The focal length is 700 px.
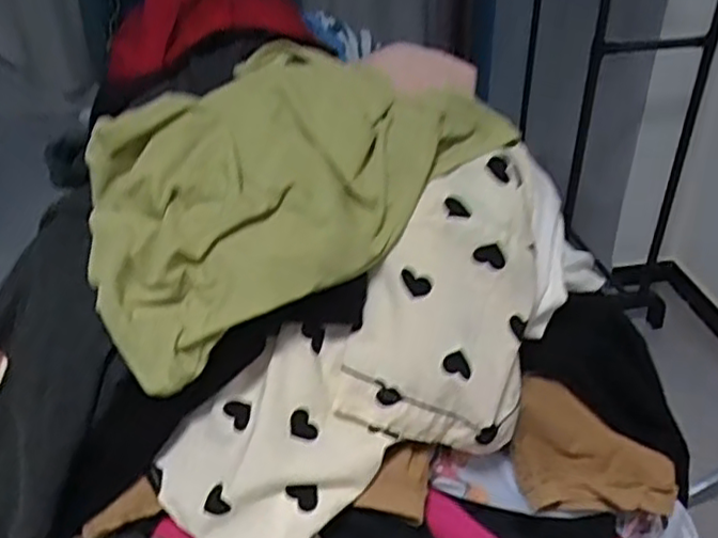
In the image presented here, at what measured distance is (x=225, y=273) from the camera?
0.524m

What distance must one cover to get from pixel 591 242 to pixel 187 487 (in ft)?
6.863

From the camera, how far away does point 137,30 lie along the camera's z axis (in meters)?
1.625

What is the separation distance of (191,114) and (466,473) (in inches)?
14.72

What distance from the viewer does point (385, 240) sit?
534 mm

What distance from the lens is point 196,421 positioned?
1.832 feet

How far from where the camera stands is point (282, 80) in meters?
0.591

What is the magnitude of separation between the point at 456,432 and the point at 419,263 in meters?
0.138

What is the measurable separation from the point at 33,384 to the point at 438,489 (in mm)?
340

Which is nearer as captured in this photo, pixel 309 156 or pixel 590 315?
pixel 309 156

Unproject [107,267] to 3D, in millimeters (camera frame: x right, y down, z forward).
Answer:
(-187, -1, 536)

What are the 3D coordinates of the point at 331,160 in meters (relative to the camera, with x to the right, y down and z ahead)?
(-0.020, -0.082, 0.537)

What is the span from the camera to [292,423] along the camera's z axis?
0.538m

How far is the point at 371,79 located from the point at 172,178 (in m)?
0.179

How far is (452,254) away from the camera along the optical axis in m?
0.548

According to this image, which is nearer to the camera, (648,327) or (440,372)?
(440,372)

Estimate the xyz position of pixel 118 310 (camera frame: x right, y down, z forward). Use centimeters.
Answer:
(-17.6, 3.0, 52.8)

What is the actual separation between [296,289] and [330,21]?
5.955 ft

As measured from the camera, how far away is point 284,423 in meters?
0.537

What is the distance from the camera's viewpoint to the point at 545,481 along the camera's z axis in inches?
24.30

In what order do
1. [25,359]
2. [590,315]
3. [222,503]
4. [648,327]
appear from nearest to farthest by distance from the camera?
[222,503]
[25,359]
[590,315]
[648,327]

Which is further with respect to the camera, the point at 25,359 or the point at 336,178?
the point at 25,359

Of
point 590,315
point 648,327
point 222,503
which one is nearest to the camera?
point 222,503
